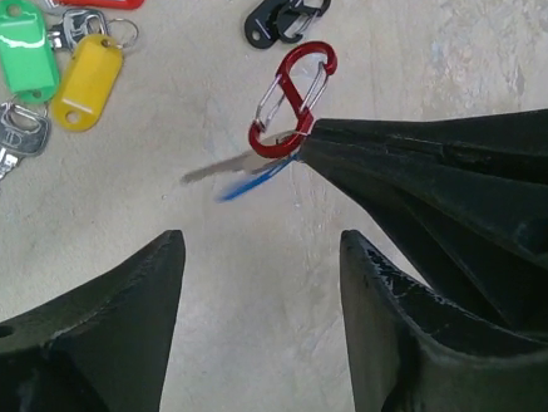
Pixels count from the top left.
Question: In an upside-down mirrored copy of this picture, flipped only top to bottom, which half holds the silver key at [15, 142]: right or left?
a: left b: right
Answer: a

Question: Should a hand pushing the silver key at [15, 142] toward the gripper rest on its left side, camera's view?
a: no b: yes
Answer: b

Question: With a gradient filter shading the upper part of the frame, which of the silver key at [15, 142] or the yellow tag at [88, 79] receives heavier shading?
a: the yellow tag b: the silver key
Answer: a

Question: To move the green tag at [24, 50] farther from the middle of the picture, which way would it have to go, right or left?
a: left b: right
Answer: a

Question: If someone wants the gripper to touch the yellow tag at [88, 79], which way, right or left, should they move it in the camera's view?
a: right b: left
Answer: b

